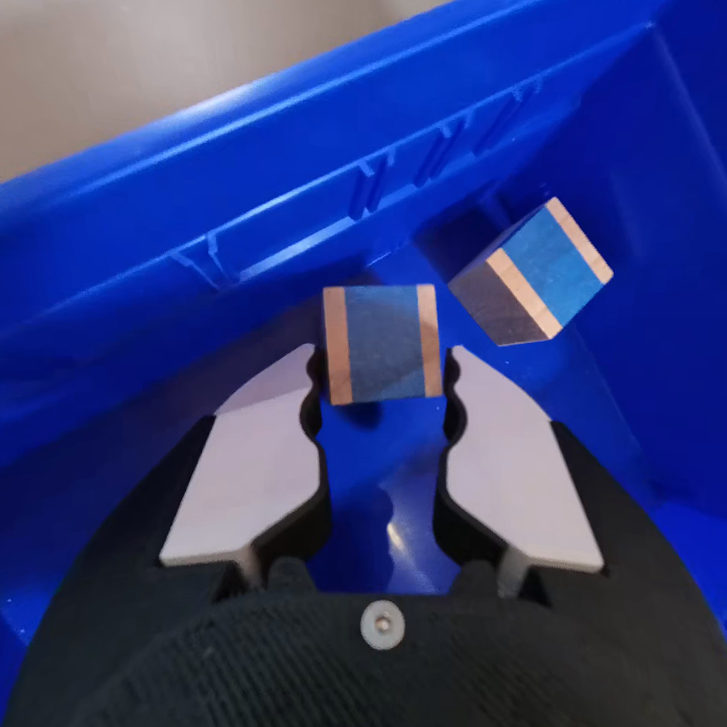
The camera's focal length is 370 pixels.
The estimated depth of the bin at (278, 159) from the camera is seven centimetres.
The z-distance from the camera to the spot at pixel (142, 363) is twelve centimetres.
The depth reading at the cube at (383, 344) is twelve centimetres.
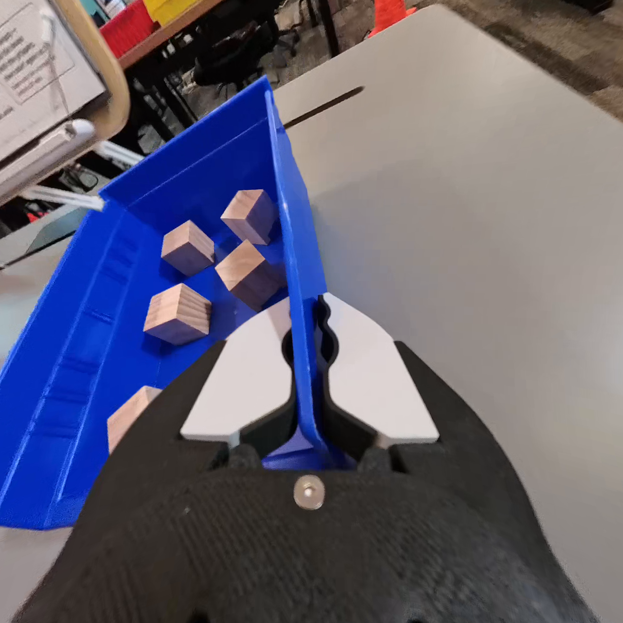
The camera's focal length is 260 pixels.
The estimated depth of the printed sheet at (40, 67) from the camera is twenty-six centimetres.
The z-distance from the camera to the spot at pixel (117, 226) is twenty-eight centimetres.
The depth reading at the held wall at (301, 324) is ten centimetres.
